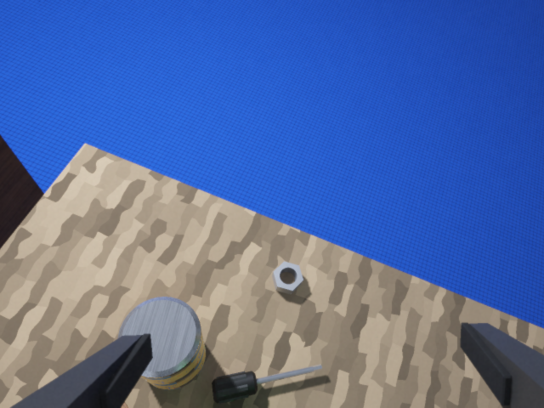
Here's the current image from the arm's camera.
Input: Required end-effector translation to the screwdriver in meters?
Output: left 0.059 / down 0.190 / forward 0.271
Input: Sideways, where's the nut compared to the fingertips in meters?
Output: left 0.016
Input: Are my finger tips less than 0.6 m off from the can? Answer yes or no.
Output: yes
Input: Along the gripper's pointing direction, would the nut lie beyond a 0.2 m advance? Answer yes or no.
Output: yes
